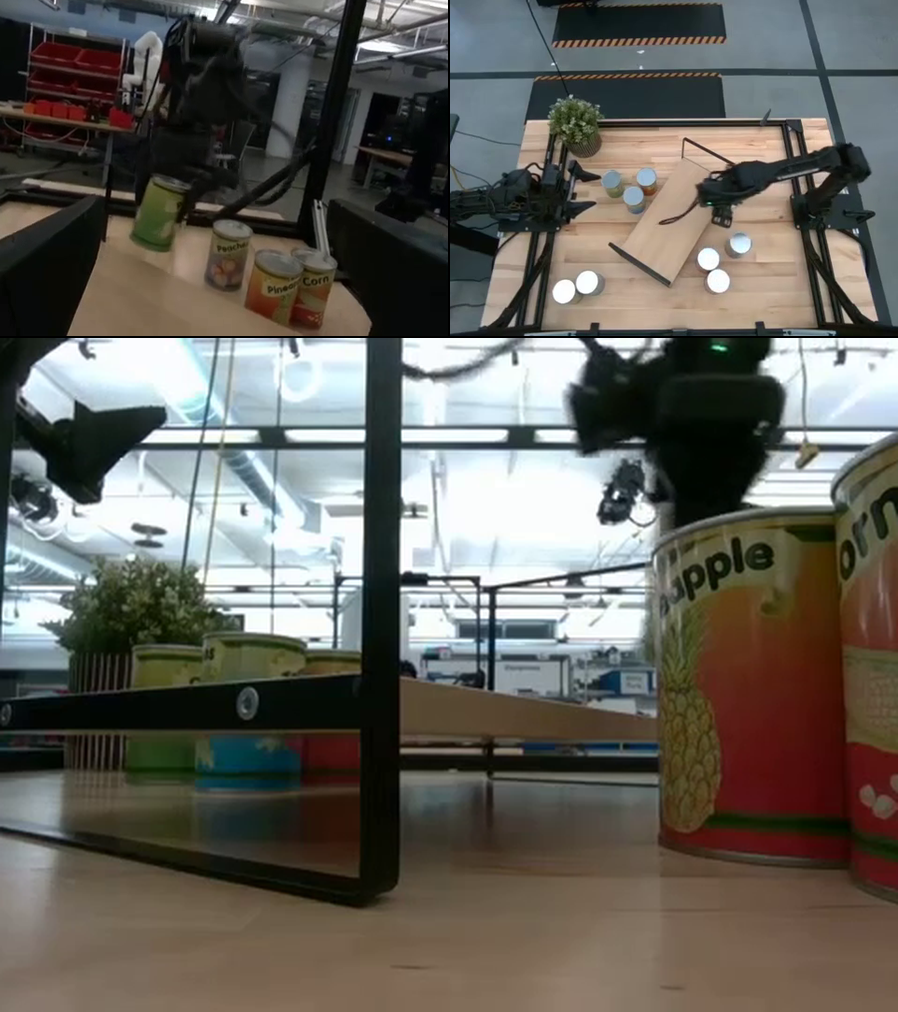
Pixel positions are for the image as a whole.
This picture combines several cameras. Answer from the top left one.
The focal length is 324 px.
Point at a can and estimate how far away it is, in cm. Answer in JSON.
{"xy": [159, 213], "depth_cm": 45.2}
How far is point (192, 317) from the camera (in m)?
0.39
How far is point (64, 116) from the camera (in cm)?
308.7
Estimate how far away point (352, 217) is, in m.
0.09
